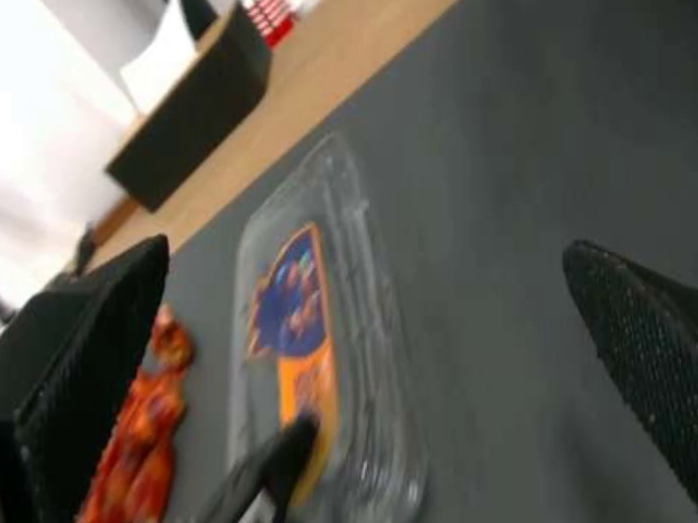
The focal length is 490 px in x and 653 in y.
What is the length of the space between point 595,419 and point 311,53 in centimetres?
44.5

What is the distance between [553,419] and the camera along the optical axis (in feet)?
0.608

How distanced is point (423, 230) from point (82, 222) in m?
0.734

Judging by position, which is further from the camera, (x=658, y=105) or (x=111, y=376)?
(x=658, y=105)

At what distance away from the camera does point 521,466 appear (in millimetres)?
186

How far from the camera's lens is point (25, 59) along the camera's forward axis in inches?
23.43

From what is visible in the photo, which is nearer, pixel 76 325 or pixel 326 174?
pixel 76 325

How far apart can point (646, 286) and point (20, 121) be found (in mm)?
774

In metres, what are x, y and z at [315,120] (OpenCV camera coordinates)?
(-0.032, -0.099, 0.446)

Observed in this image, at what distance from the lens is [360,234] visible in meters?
0.308

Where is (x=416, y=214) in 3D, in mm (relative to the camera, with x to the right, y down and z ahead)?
(40, -21, 290)

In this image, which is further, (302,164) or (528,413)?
(302,164)

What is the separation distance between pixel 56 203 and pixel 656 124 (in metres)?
0.856

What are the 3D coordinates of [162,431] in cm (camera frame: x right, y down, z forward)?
(-13.4, 9.1, 34.2)

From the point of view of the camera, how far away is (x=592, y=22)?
0.873 feet

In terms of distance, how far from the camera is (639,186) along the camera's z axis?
20.4cm

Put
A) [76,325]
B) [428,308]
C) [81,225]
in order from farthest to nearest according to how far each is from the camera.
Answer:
1. [81,225]
2. [428,308]
3. [76,325]

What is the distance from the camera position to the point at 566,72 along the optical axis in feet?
0.860

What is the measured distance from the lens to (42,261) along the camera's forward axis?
0.870 metres

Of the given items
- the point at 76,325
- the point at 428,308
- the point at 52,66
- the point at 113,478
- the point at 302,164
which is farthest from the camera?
the point at 52,66

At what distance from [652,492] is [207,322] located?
32.3 centimetres

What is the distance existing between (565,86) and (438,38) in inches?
5.23

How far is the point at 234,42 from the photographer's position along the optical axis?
21.57 inches
